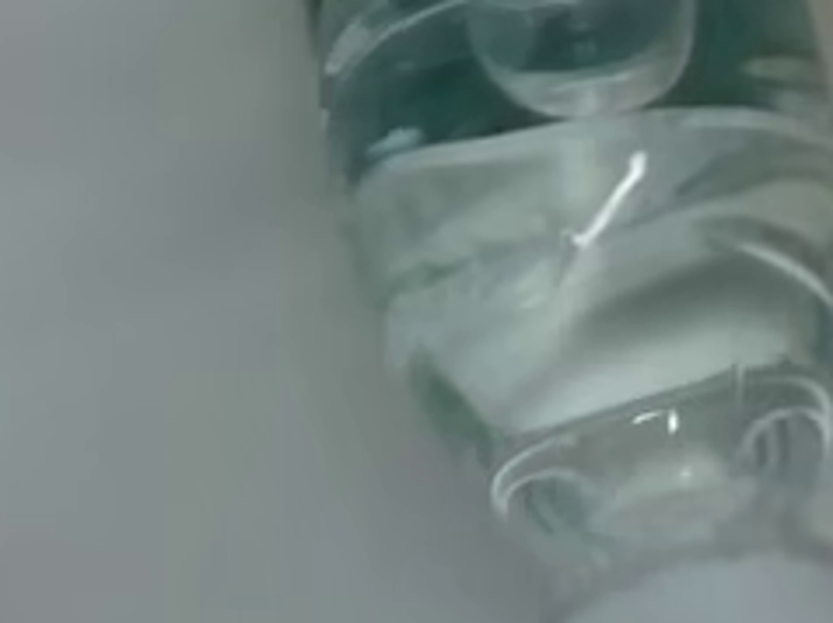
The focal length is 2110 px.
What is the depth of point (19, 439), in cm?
27.7
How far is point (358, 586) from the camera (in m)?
0.264
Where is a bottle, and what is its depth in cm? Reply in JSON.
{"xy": [579, 92], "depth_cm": 23.1}
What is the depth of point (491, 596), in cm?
26.2
